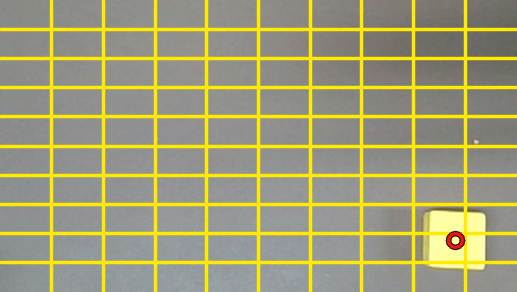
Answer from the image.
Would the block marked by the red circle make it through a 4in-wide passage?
Yes.
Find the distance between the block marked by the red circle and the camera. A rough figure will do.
The range from the camera to the block marked by the red circle is 21in.
